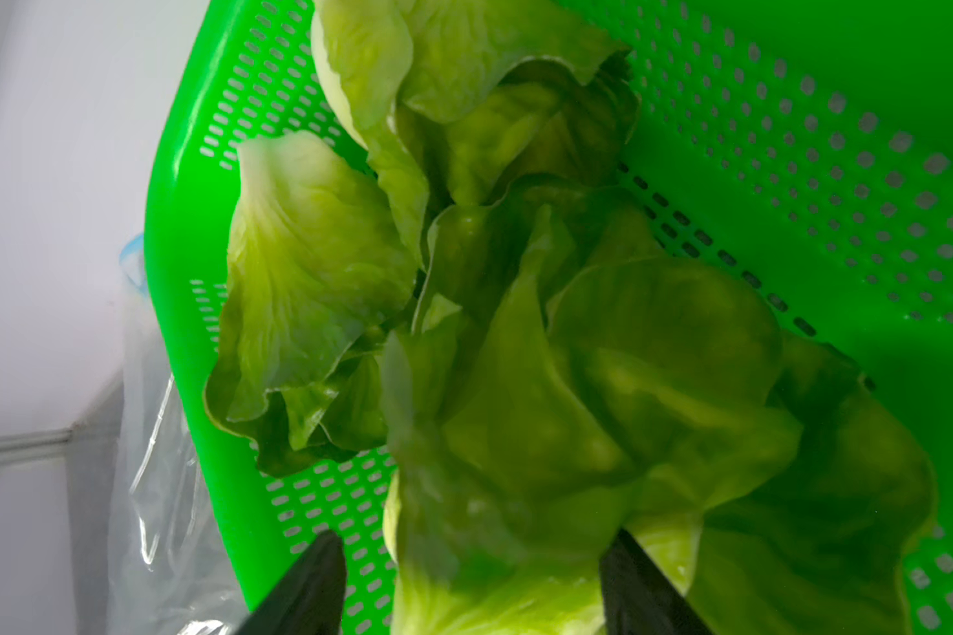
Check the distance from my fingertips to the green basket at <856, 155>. 5.4 in.
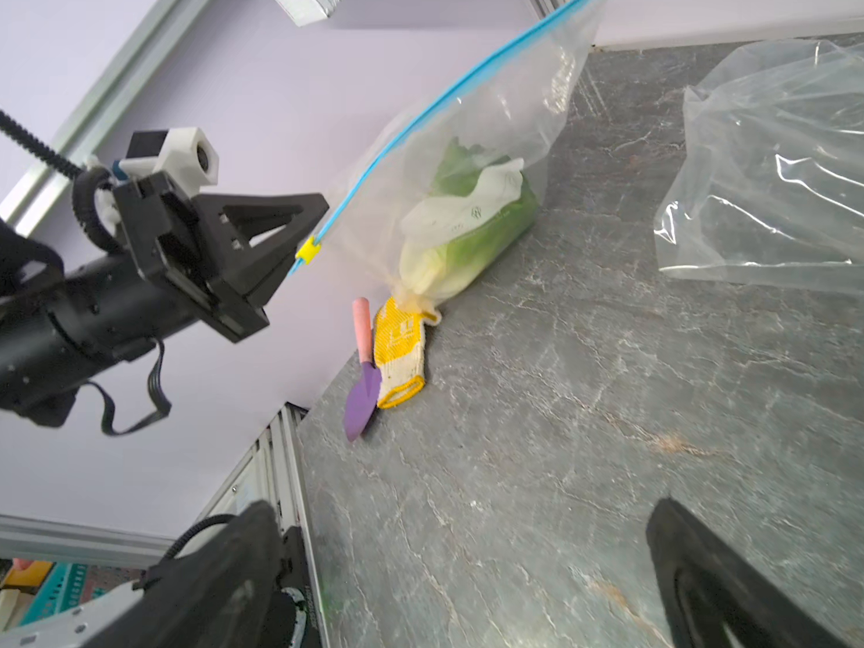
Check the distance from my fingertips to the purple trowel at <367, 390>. 17.4 in.
